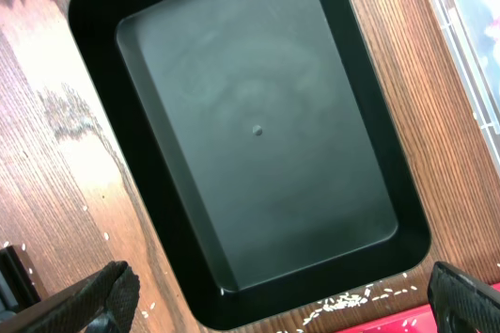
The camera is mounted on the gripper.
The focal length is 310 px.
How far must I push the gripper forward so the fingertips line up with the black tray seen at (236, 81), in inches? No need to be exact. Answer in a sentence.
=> The along-axis distance from the fingertips to the black tray seen at (236, 81) works out to 7 in.
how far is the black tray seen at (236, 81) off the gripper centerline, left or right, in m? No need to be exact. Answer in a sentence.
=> Taken left-right from the claw, the black tray seen at (236, 81) is located 0.04 m to the left.
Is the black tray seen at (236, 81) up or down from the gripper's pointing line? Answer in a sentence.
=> For pointing at the black tray seen at (236, 81), the required vertical shift in the gripper frame is up.
